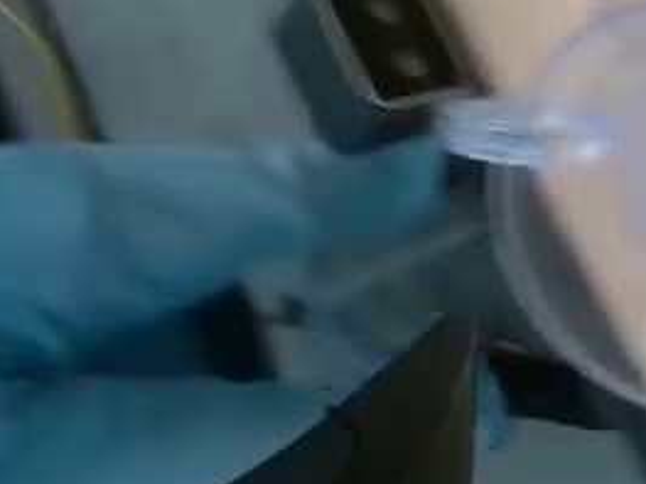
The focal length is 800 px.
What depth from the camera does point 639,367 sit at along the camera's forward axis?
0.752ft

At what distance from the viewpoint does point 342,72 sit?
8.56 inches

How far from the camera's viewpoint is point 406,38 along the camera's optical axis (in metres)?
0.23

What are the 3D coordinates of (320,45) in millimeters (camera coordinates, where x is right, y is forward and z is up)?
(0, 221, 54)

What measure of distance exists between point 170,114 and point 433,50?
5.506 feet

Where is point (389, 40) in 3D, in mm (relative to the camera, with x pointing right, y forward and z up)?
(19, 225, 57)

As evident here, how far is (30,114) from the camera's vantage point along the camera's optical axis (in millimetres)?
2245

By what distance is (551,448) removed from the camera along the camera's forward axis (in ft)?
4.39

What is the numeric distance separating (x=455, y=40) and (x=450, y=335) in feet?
0.53

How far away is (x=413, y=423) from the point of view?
0.07m

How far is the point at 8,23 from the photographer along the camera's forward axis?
2.33 m

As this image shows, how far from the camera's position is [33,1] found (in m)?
2.19

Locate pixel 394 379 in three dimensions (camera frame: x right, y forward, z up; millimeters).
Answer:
(8, 84, -14)

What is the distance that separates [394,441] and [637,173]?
0.554 ft

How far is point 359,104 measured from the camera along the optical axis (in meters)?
0.22
